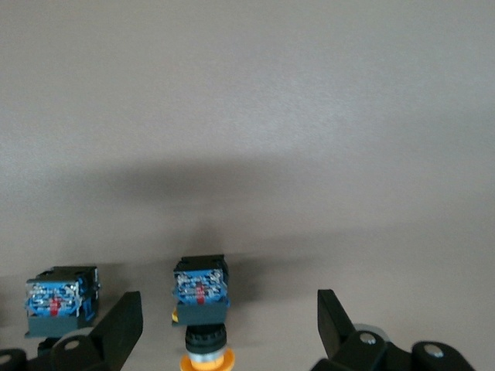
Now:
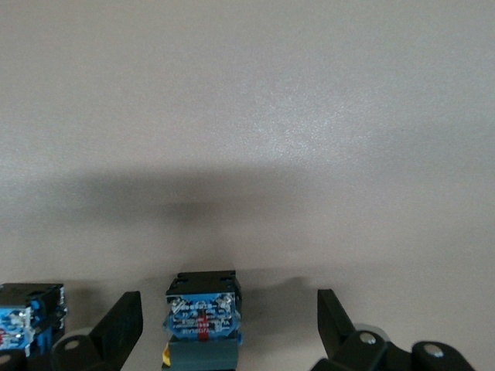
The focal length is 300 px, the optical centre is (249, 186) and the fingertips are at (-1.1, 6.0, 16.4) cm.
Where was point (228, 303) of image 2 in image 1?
[218, 277]
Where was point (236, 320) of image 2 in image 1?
[223, 289]
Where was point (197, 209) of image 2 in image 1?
[198, 199]
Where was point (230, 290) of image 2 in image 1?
[219, 268]
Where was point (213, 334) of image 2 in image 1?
[207, 299]
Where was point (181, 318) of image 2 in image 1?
[184, 287]
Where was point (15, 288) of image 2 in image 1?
[63, 270]
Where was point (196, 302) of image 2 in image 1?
[194, 277]
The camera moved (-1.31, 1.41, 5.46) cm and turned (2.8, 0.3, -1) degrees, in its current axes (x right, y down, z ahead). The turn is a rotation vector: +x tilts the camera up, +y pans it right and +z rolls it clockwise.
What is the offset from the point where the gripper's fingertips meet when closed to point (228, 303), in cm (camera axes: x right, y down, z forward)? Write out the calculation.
Match in image 1: (218, 277)
Lens distortion: small
Without the rotation = (218, 277) rotated by (-2.8, -0.3, 1) degrees = (214, 293)
Parallax in x = 214 - 228 = -14 px
Pixels from centre = 214 - 249 = -35 px
Depth = (focal length * move right - pixels from centre * move ahead) / parallax = (300 * (-1.31) - (-35) * 5.46) / (-14) = (-393 - (-191.1)) / (-14) = -201.9 / (-14) = 14.4 cm
Right of the camera = (x - centre x) * depth / focal length = (228 - 249) * 14.4 / 300 = -1.0 cm
Down from the camera = (y - centre y) * depth / focal length = (303 - 186) * 14.4 / 300 = 5.6 cm
Offset = (right, down, depth) - fingertips = (-1.0, 5.6, 14.4) - (-1.1, 6.0, 16.4) = (0.1, -0.4, -2.0) cm
Between the fingers? yes
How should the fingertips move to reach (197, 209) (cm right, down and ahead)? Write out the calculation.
Match in image 1: (198, 199)
Lens distortion: small
Without the rotation = (198, 199) rotated by (-2.8, -0.3, 1) degrees = (196, 213)
Parallax in y = 213 - 209 = 4 px, too small to triangulate
Depth by eye ~ 16.5 cm
Right of the camera = (x - centre x) * depth / focal length = (197 - 249) * 16.5 / 300 = -2.9 cm
Down from the camera = (y - centre y) * depth / focal length = (209 - 186) * 16.5 / 300 = 1.3 cm
Offset = (right, down, depth) - fingertips = (-2.9, 1.3, 16.5) - (-1.1, 6.0, 16.4) = (-1.8, -4.7, 0.1) cm
Between the fingers? no
